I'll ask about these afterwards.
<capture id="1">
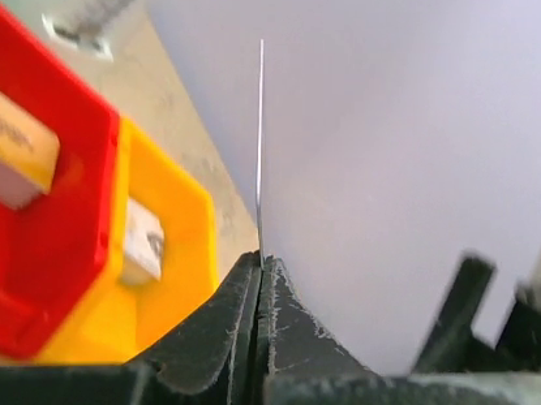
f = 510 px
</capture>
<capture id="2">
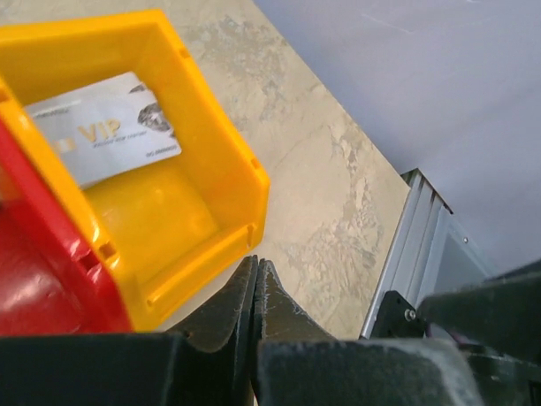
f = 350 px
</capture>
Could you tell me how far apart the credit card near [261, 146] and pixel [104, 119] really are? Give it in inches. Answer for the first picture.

15.6 inches

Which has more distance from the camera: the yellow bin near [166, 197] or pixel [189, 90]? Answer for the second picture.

The yellow bin near [166, 197]

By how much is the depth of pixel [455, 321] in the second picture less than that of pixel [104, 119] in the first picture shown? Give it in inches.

7.5 inches

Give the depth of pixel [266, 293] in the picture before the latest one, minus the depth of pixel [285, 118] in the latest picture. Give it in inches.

-10.8 inches

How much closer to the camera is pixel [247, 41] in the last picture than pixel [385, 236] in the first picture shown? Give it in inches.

13.9 inches

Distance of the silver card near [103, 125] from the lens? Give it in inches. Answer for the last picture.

9.2 inches

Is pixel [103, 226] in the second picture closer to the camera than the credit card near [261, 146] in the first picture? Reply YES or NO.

YES

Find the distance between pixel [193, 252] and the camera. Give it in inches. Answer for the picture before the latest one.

16.9 inches

